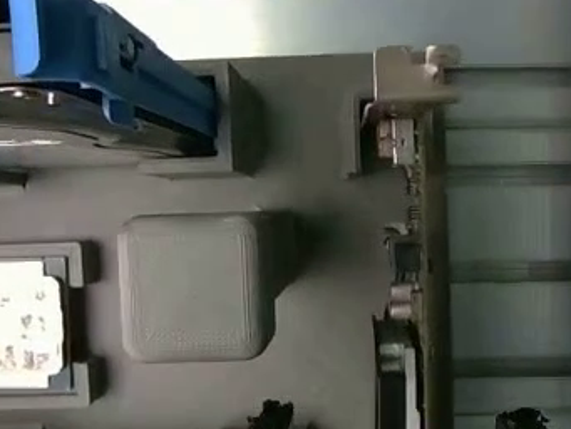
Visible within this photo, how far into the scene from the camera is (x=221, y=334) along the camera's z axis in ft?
0.422

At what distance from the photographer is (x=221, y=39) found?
27.6 centimetres

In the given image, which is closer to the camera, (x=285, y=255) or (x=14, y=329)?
(x=285, y=255)

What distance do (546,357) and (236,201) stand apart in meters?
0.142

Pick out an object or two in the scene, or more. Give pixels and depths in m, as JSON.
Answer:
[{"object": "gpu", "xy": [414, 322], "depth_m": 0.192}]

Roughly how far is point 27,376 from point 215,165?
4.58 inches

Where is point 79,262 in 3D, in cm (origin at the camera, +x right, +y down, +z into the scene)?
(-8.0, 1.9, 26.7)

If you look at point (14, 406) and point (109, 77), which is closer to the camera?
point (109, 77)

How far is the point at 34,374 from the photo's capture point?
0.873 feet

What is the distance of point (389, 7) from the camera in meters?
0.266

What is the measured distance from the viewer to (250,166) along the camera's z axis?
257mm

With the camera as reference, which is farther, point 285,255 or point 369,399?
point 369,399

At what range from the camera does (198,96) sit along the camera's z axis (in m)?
0.212

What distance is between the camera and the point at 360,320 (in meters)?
0.266

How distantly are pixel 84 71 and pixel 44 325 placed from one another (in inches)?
6.61

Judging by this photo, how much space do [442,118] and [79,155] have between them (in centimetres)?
13.5

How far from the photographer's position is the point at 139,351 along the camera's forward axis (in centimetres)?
13.1

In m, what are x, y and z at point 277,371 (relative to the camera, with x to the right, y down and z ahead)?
(-0.003, 0.064, 0.270)
